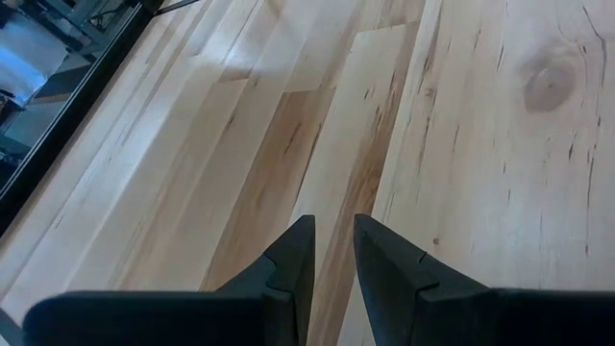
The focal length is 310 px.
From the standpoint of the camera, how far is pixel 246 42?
0.286 meters

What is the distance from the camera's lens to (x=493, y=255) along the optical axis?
4.57 inches

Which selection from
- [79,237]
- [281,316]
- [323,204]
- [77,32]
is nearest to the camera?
[281,316]

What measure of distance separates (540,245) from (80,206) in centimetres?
34.7

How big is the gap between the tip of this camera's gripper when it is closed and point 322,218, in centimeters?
5.0

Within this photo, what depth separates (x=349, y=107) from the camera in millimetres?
187

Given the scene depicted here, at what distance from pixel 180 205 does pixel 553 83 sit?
0.224m

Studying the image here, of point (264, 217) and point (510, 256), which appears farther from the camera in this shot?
point (264, 217)

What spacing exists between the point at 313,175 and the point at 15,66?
5.328 meters

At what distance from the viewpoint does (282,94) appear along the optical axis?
224 mm

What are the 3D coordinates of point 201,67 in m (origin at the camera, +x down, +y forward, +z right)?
(-0.107, 0.306, -0.107)

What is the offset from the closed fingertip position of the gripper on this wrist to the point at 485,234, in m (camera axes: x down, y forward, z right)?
(0.004, 0.011, 0.059)

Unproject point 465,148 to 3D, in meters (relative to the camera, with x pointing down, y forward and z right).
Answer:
(-0.012, 0.141, 0.071)

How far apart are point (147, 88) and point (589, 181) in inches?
14.92

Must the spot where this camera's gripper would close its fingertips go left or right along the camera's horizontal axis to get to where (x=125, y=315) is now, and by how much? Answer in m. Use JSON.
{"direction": "left", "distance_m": 0.031}

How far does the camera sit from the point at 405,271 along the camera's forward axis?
0.214ft

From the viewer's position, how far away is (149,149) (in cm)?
27.7

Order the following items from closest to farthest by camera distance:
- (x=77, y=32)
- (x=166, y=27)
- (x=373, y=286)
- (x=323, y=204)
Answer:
(x=373, y=286) < (x=323, y=204) < (x=166, y=27) < (x=77, y=32)

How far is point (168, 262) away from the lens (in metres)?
0.197

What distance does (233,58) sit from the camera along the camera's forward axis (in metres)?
0.284

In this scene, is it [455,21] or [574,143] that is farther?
[455,21]

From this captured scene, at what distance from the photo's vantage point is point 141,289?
197mm

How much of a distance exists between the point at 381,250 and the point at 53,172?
42.4 centimetres

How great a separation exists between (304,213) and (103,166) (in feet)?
0.807

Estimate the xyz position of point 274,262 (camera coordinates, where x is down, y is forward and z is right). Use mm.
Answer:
(19, 69, -8)

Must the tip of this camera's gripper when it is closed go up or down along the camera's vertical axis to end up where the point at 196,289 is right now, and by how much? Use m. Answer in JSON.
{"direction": "down", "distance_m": 0.046}

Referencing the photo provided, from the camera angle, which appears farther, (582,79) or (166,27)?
(166,27)
